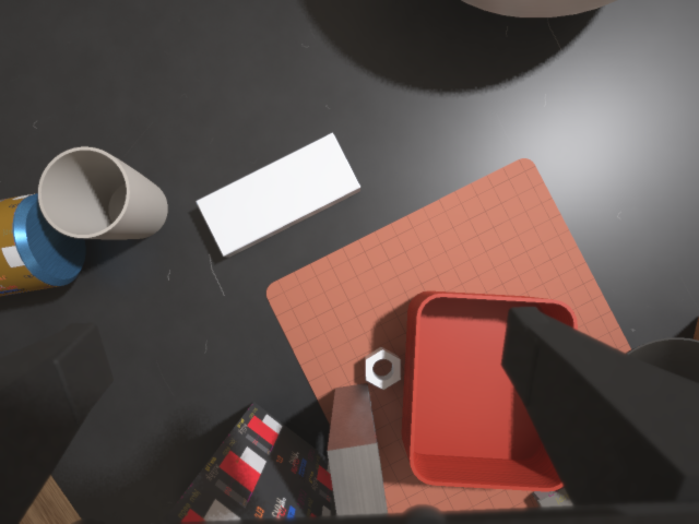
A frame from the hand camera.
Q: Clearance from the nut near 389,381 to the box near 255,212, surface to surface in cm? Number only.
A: 11.6
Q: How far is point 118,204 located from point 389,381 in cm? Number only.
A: 25.1
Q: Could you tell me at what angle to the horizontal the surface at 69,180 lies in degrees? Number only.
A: 86
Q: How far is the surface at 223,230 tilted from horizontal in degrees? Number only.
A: 0
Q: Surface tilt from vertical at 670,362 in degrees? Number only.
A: 36
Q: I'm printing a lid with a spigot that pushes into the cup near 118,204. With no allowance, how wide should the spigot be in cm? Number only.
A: 5.4
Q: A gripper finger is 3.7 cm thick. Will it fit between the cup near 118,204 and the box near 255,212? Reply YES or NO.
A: NO.
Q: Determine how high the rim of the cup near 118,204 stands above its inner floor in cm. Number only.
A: 6.3
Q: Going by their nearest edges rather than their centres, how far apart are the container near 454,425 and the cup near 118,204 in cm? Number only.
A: 19.9
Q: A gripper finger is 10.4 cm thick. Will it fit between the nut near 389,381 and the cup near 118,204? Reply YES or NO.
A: YES.
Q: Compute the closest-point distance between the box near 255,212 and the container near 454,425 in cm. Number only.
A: 9.3
